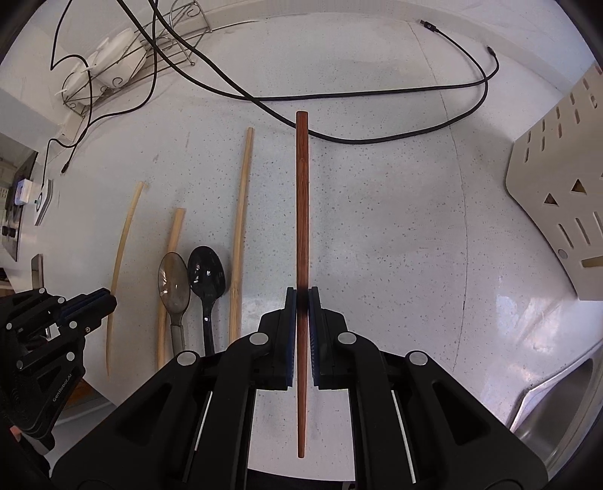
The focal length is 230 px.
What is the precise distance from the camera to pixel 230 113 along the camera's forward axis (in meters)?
0.195

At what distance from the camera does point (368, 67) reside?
0.602 ft

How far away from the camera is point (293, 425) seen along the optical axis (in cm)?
14.5

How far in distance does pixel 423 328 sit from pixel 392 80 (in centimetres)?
22.6

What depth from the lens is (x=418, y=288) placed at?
0.490ft

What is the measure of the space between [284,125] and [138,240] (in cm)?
17.7

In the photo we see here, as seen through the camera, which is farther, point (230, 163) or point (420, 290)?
point (230, 163)

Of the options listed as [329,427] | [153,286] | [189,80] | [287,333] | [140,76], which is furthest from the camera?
[140,76]

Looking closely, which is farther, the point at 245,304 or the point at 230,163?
the point at 230,163

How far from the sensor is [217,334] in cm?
16.4

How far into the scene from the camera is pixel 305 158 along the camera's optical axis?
0.435 feet

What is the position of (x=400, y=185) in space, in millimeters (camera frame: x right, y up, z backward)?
(77, 40, -162)

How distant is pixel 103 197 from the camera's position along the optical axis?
20.9 cm

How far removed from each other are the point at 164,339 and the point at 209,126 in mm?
205

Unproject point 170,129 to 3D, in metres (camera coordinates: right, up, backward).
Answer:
(-0.143, 0.120, -0.206)

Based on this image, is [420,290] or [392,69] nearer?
[420,290]

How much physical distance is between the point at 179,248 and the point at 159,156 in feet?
0.351

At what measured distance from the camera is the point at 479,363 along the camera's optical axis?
13.0 centimetres

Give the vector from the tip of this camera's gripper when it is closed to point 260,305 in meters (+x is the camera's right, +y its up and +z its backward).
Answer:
(-0.030, -0.012, -0.034)

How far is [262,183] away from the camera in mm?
178

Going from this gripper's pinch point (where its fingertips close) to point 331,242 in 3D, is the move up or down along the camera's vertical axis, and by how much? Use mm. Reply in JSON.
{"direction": "up", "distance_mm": 34}

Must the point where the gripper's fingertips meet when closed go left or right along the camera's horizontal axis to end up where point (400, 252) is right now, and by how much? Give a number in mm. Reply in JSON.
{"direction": "right", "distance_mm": 71}

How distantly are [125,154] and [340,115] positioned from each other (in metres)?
0.254

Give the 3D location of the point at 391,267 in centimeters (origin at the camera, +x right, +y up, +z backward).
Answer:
(6.5, -2.1, -15.5)

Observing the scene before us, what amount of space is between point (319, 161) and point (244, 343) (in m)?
0.143

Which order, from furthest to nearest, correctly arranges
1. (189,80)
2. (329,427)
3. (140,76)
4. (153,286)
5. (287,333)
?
(140,76) → (189,80) → (153,286) → (329,427) → (287,333)

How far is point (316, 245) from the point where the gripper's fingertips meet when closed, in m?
0.048
